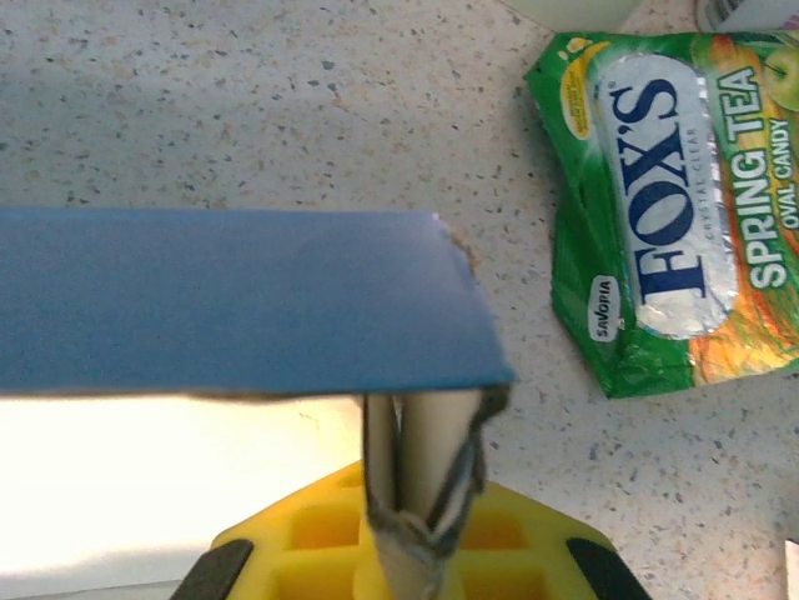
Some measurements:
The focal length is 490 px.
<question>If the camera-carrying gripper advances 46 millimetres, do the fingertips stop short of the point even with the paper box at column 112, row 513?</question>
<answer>no</answer>
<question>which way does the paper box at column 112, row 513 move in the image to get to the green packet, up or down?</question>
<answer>up</answer>
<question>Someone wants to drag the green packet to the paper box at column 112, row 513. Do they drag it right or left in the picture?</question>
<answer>left</answer>
